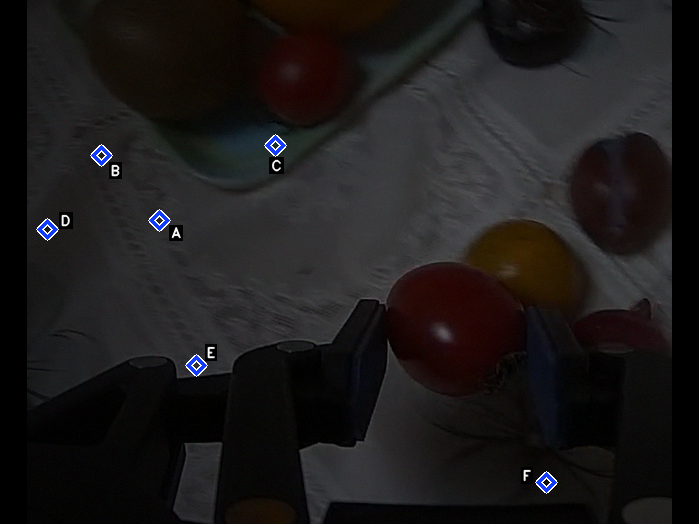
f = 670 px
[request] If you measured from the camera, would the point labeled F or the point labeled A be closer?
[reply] point labeled F
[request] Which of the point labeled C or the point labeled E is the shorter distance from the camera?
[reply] point labeled E
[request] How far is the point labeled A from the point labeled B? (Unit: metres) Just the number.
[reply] 0.035
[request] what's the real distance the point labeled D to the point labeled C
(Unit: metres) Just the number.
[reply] 0.092
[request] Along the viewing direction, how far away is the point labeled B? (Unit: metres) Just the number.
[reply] 0.242
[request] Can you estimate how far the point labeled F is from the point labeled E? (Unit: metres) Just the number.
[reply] 0.116
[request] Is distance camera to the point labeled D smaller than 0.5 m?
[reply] Yes.
